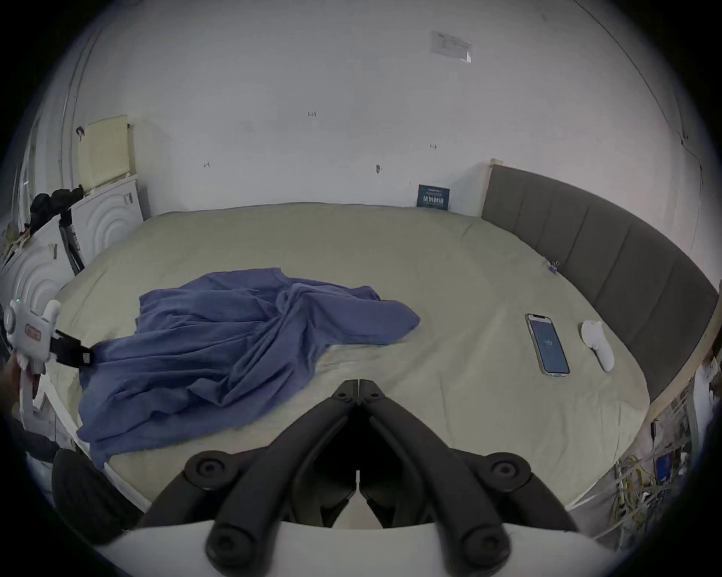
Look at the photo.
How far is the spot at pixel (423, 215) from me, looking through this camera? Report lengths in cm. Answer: 88.3 cm.
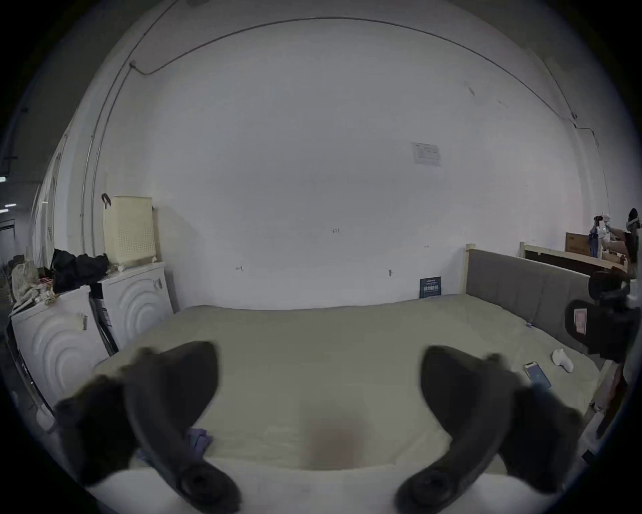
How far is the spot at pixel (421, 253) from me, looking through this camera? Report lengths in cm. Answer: 113.7 cm.
